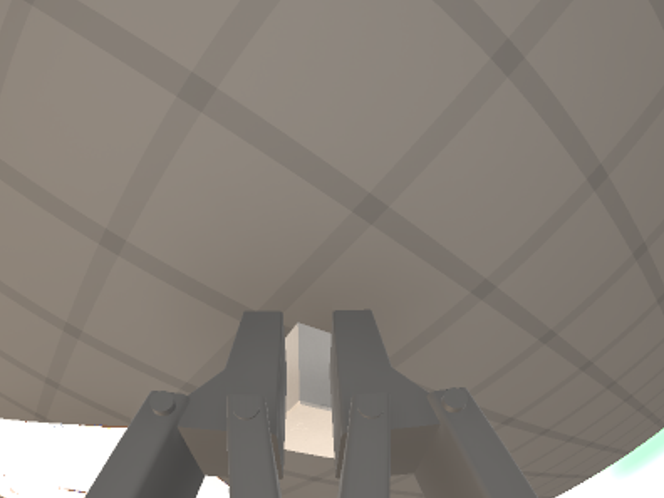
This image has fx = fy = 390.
I'd like the distance from the camera to the book at column 74, row 472. (in centimeters) No need to be exact. Tell me briefly.
Looks like 13 cm.
What distance is the point at column 646, row 352 from the camera at in centimeters? No need to be exact. Answer in a sentence.
Its depth is about 16 cm.
ok so the point at column 319, row 25 and the point at column 329, row 260, which one is further away from the camera in this shot
Answer in a sentence.
The point at column 329, row 260, it's more distant.
Tell me the distance from the camera to the point at column 322, row 42. (in centimeters) No need to be exact. Tell me briefly.
7 cm.
